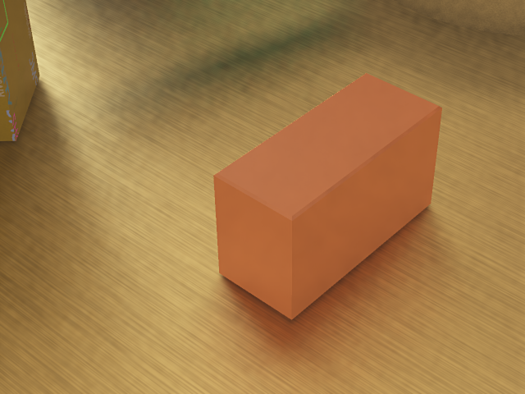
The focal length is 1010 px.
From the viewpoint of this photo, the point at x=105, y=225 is 43.3cm away.
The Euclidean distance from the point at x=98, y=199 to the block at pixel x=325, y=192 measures 12.4cm.
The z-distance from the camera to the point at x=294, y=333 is 38.4cm.
